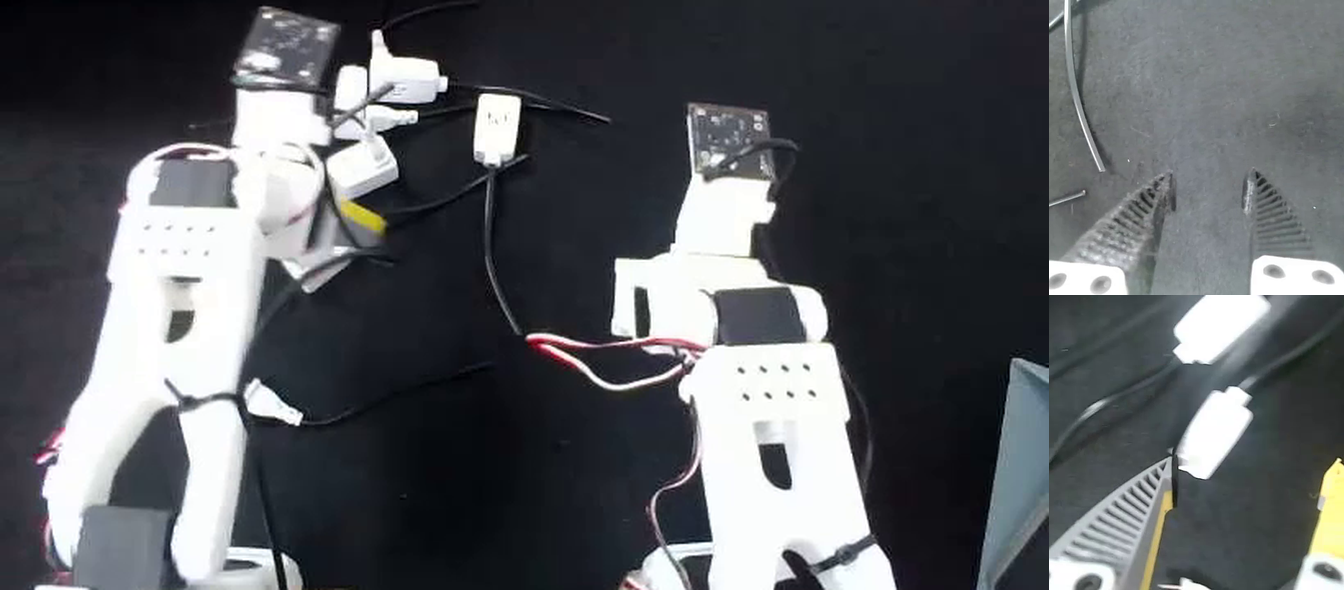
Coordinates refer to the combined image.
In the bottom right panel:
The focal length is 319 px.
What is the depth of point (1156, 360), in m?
0.206
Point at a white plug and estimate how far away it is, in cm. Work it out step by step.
Position in the image: (1214, 432)
Endpoints: (1186, 471), (1242, 390)
Apparent span = √((1242 - 1186)² + (471 - 390)²) = 98 px
True span ≈ 5.9 cm
Distance = focal length · true span / apparent span = 319 · 5.9 / 98 = 19.2 cm
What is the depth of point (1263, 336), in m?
0.199
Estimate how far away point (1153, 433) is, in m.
0.207
